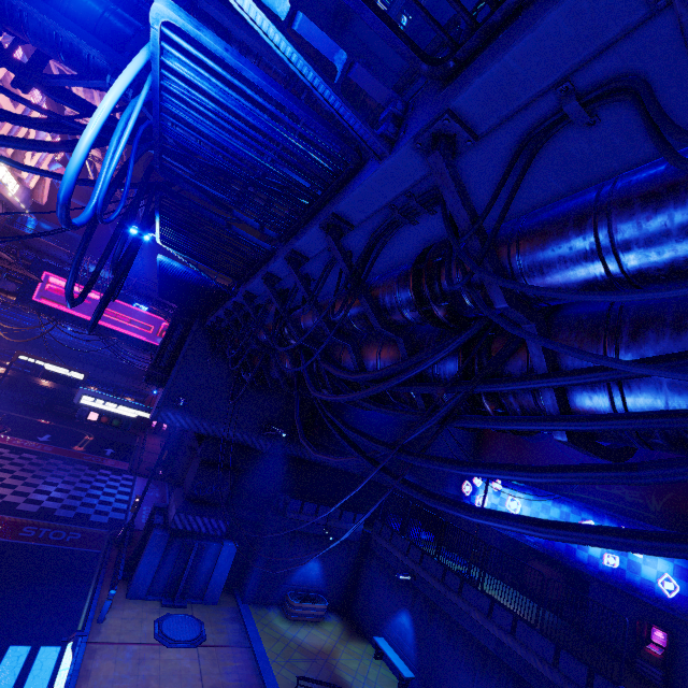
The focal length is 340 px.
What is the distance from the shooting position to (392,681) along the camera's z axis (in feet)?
49.9

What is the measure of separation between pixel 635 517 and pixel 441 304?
782 inches

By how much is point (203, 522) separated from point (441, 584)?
11.5m

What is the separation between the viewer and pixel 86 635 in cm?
1222

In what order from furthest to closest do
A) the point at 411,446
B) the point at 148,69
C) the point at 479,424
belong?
1. the point at 411,446
2. the point at 148,69
3. the point at 479,424

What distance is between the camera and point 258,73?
321cm

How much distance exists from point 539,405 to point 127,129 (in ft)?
17.1

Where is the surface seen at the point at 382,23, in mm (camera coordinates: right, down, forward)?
(273, -2297, 2463)

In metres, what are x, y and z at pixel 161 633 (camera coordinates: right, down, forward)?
(-7.10, 11.28, 13.40)

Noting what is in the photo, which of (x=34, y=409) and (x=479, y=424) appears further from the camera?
(x=34, y=409)

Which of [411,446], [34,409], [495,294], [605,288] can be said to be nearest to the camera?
[605,288]

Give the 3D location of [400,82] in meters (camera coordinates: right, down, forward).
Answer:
(0.72, -3.36, 4.41)

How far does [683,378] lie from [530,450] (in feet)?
77.9

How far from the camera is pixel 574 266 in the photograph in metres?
2.56

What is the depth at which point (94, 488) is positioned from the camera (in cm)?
2552

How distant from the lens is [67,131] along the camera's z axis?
6.38m

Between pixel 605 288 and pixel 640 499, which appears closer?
pixel 605 288

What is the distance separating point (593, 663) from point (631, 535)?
17.6 m

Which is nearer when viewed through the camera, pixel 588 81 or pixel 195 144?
pixel 588 81

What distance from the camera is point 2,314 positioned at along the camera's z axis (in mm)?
44625

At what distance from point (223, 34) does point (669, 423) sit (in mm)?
9849

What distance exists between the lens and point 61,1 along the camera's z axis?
562 centimetres

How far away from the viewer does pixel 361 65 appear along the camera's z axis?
3.11 metres
